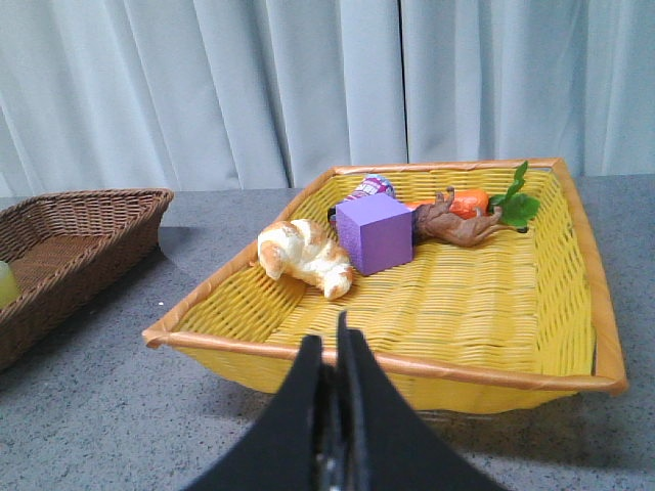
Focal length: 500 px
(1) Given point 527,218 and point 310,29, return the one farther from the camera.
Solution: Point 310,29
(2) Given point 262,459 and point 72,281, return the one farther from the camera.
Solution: Point 72,281
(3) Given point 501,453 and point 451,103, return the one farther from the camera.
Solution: Point 451,103
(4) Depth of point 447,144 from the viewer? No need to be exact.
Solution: 728 mm
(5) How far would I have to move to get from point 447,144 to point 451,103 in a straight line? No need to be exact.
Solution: 58 mm
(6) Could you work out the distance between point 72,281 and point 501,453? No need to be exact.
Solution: 412 mm
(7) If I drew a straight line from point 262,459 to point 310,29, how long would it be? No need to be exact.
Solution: 709 mm
